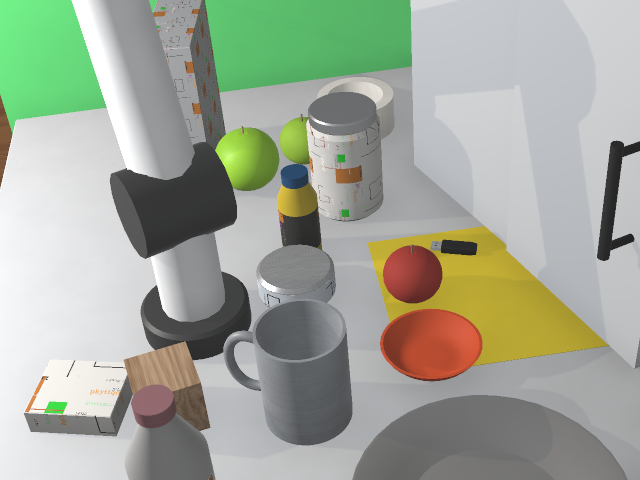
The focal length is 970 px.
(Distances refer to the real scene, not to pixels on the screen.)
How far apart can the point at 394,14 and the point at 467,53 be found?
1.309 feet

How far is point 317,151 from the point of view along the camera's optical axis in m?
1.118

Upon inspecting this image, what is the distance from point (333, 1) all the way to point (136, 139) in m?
0.597

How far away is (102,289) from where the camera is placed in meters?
1.101

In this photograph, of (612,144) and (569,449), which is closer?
(612,144)

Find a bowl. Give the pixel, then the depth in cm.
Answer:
[431,344], 98.2 cm

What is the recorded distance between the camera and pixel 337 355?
33.39 inches

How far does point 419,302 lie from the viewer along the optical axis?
3.365 feet

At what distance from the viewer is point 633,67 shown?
2.611ft

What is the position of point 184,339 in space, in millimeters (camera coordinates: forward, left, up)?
(975, 136, -100)

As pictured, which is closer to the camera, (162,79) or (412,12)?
(162,79)

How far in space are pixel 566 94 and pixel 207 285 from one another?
0.393 metres

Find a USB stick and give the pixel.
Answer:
[455,247]

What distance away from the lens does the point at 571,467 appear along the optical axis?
2.752 feet

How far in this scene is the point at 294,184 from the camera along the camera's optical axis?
1.054 meters

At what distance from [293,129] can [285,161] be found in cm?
5.8

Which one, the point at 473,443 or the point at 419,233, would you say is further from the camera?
the point at 419,233

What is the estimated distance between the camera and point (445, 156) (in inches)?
46.11

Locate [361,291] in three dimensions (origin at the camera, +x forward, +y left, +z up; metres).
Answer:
(1.063, -0.045, -0.056)
